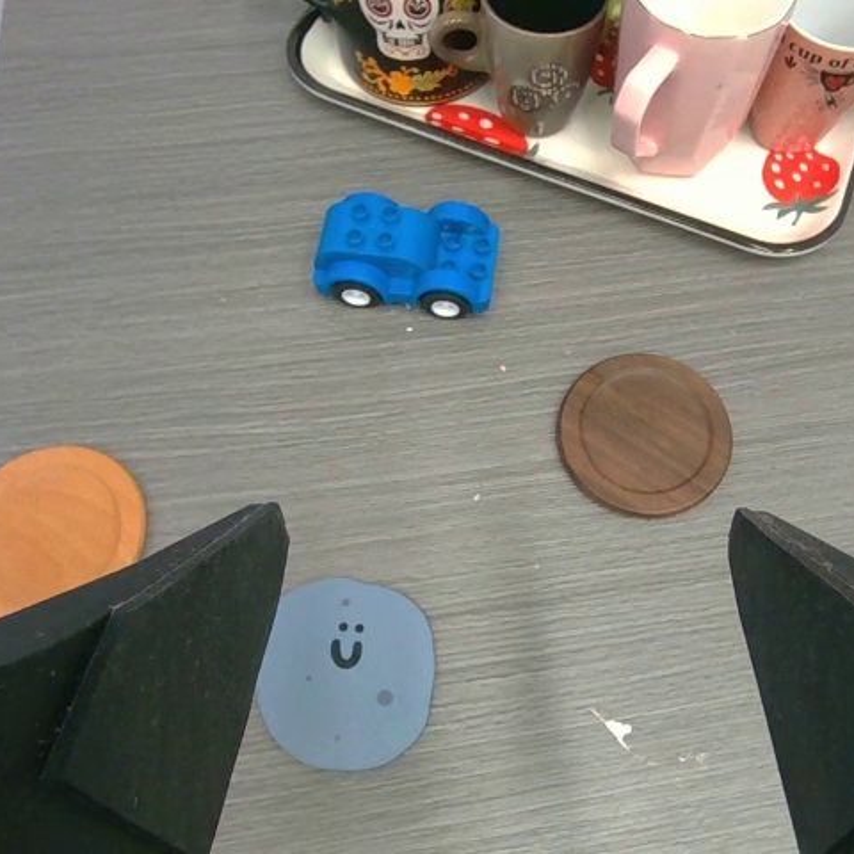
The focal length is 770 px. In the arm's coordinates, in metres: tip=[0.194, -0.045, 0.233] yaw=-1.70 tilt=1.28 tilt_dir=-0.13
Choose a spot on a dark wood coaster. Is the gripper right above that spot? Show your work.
Dark wood coaster: pixel (644, 433)
Going straight down, the gripper lands at: (496, 659)
Offset right in the picture ≈ 0.075 m
Offset up in the picture ≈ 0.113 m
Picture right, in the arm's axes = (cos(yaw), sin(yaw)) = (cos(-1.70), sin(-1.70)) = (-0.129, -0.992)
Picture up, in the arm's axes = (-sin(yaw), cos(yaw)) = (0.992, -0.129)
Move = offset right · picture right + offset up · picture up = 0.075 · (-0.129, -0.992) + 0.113 · (0.992, -0.129) = (0.102, -0.089) m
New position = tip + move = (0.194, -0.045) + (0.102, -0.089) = (0.296, -0.134) m
Length of the move = √(0.102² + (-0.089)²) = 0.135 m
Lined up (within 0.02 m)? 0.135 ≥ 0.02, so no
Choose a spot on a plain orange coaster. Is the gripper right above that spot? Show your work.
Plain orange coaster: pixel (48, 527)
Going straight down, the gripper lands at: (496, 659)
Offset right in the picture ≈ -0.216 m
Offset up in the picture ≈ 0.059 m
Picture right, in the arm's axes = (cos(yaw), sin(yaw)) = (cos(-1.70), sin(-1.70)) = (-0.129, -0.992)
Picture up, in the arm's axes = (-sin(yaw), cos(yaw)) = (0.992, -0.129)
Move = offset right · picture right + offset up · picture up = -0.216 · (-0.129, -0.992) + 0.059 · (0.992, -0.129) = (0.086, 0.207) m
New position = tip + move = (0.194, -0.045) + (0.086, 0.207) = (0.280, 0.162) m
Length of the move = √(0.086² + 0.207²) = 0.224 m
Lined up (within 0.02 m)? 0.224 ≥ 0.02, so no
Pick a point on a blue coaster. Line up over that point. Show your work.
Blue coaster: pixel (346, 669)
Going straight down, the gripper lands at: (496, 659)
Offset right in the picture ≈ -0.069 m
Offset up in the picture ≈ -0.005 m
Picture right, in the arm's axes = (cos(yaw), sin(yaw)) = (cos(-1.70), sin(-1.70)) = (-0.129, -0.992)
Picture up, in the arm's axes = (-sin(yaw), cos(yaw)) = (0.992, -0.129)
Move = offset right · picture right + offset up · picture up = -0.069 · (-0.129, -0.992) + (-0.005) · (0.992, -0.129) = (0.004, 0.069) m
New position = tip + move = (0.194, -0.045) + (0.004, 0.069) = (0.198, 0.024) m
Length of the move = √(0.004² + 0.069²) = 0.069 m
Lined up before the move (within 0.02 m)? 0.069 ≥ 0.02, so no
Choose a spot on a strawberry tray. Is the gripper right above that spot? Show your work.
Strawberry tray: pixel (692, 214)
Going straight down, the gripper lands at: (496, 659)
Offset right in the picture ≈ 0.111 m
Offset up in the picture ≈ 0.249 m
Picture right, in the arm's axes = (cos(yaw), sin(yaw)) = (cos(-1.70), sin(-1.70)) = (-0.129, -0.992)
Picture up, in the arm's axes = (-sin(yaw), cos(yaw)) = (0.992, -0.129)
Move = offset right · picture right + offset up · picture up = 0.111 · (-0.129, -0.992) + 0.249 · (0.992, -0.129) = (0.233, -0.142) m
New position = tip + move = (0.194, -0.045) + (0.233, -0.142) = (0.427, -0.187) m
Length of the move = √(0.233² + (-0.142)²) = 0.273 m
Lined up (within 0.02 m)? 0.273 ≥ 0.02, so no
